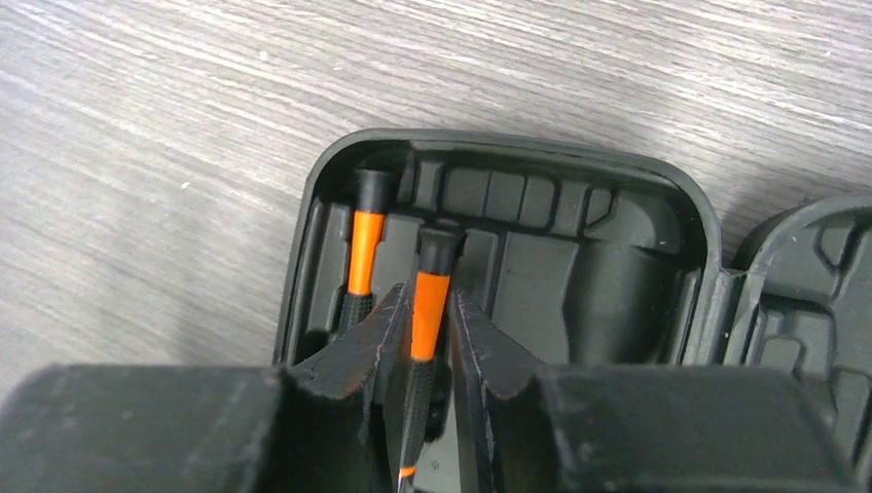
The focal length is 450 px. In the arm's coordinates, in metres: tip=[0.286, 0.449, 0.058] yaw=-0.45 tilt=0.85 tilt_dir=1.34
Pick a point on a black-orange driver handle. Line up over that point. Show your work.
Black-orange driver handle: pixel (373, 180)
Where the gripper would land: (433, 295)
Offset right in the picture ≈ -0.024 m
Offset up in the picture ≈ 0.041 m
Picture right, in the arm's axes = (cos(yaw), sin(yaw)) = (cos(-0.45), sin(-0.45)) = (0.900, -0.435)
Picture up, in the arm's axes = (-sin(yaw), cos(yaw)) = (0.435, 0.900)
Move = offset right × picture right + offset up × picture up = -0.024 × (0.900, -0.435) + 0.041 × (0.435, 0.900) = (-0.004, 0.047) m
New position = tip + move = (0.286, 0.449) + (-0.004, 0.047) = (0.282, 0.496) m
Length of the move = √((-0.004)² + 0.047²) = 0.047 m
Already lined up (within 0.02 m)? 0.047 ≥ 0.02, so no
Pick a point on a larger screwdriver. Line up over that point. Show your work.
Larger screwdriver: pixel (440, 240)
Where the gripper would land: (433, 295)
Offset right in the picture ≈ 0.003 m
Offset up in the picture ≈ 0.019 m
Picture right, in the arm's axes = (cos(yaw), sin(yaw)) = (cos(-0.45), sin(-0.45)) = (0.900, -0.435)
Picture up, in the arm's axes = (-sin(yaw), cos(yaw)) = (0.435, 0.900)
Move = offset right × picture right + offset up × picture up = 0.003 × (0.900, -0.435) + 0.019 × (0.435, 0.900) = (0.011, 0.016) m
New position = tip + move = (0.286, 0.449) + (0.011, 0.016) = (0.297, 0.465) m
Length of the move = √(0.011² + 0.016²) = 0.019 m
Already lined up (within 0.02 m)? 0.019 < 0.02, so yes
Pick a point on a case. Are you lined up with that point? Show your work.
Case: pixel (591, 271)
Where the gripper would land: (433, 295)
Offset right in the picture ≈ 0.054 m
Offset up in the picture ≈ 0.007 m
Picture right, in the arm's axes = (cos(yaw), sin(yaw)) = (cos(-0.45), sin(-0.45)) = (0.900, -0.435)
Picture up, in the arm's axes = (-sin(yaw), cos(yaw)) = (0.435, 0.900)
Move = offset right × picture right + offset up × picture up = 0.054 × (0.900, -0.435) + 0.007 × (0.435, 0.900) = (0.052, -0.017) m
New position = tip + move = (0.286, 0.449) + (0.052, -0.017) = (0.338, 0.432) m
Length of the move = √(0.052² + (-0.017)²) = 0.055 m
Lined up (within 0.02 m)? 0.055 ≥ 0.02, so no
